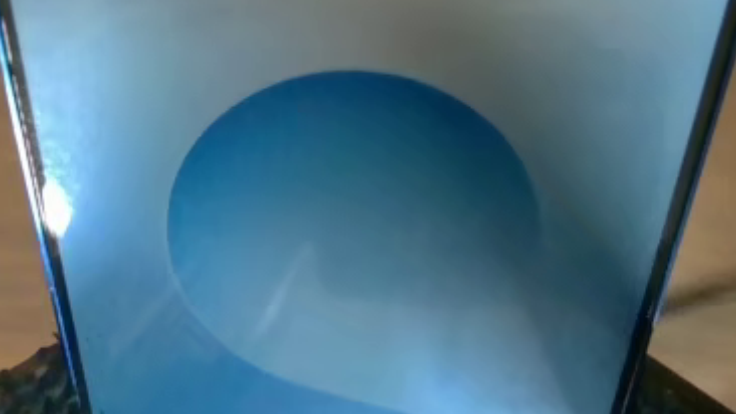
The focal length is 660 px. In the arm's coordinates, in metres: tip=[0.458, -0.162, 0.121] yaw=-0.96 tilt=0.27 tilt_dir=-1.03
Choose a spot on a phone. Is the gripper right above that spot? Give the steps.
Phone: pixel (369, 3)
Where the gripper would land: (356, 385)
Error right in the picture ≈ 0.001 m
Error up in the picture ≈ 0.057 m
Picture right, in the arm's axes = (cos(yaw), sin(yaw)) = (cos(-0.96), sin(-0.96)) = (0.574, -0.819)
Picture up, in the arm's axes = (-sin(yaw), cos(yaw)) = (0.819, 0.574)
Move = error right · picture right + error up · picture up = 0.001 · (0.574, -0.819) + 0.057 · (0.819, 0.574) = (0.047, 0.032) m
Goal = tip + move = (0.458, -0.162) + (0.047, 0.032) = (0.505, -0.130) m
Distance to move = √(0.047² + 0.032²) = 0.057 m
Lined up (within 0.02 m)? 0.057 ≥ 0.02, so no
